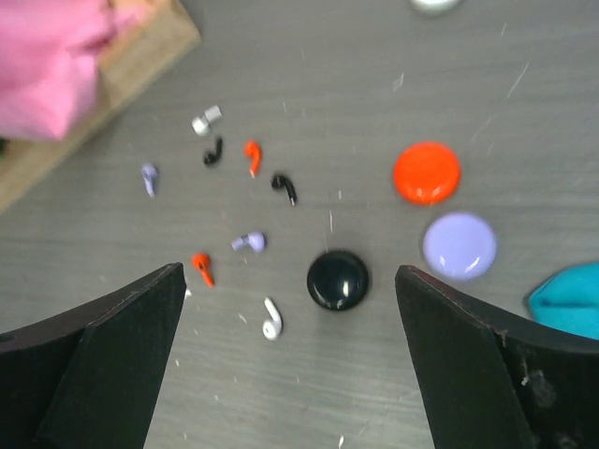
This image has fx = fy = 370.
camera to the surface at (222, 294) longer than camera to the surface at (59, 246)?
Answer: No.
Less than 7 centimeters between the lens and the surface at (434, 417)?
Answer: No.
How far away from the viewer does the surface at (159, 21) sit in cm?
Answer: 37.0 centimeters.
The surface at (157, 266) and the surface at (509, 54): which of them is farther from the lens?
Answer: The surface at (157, 266).
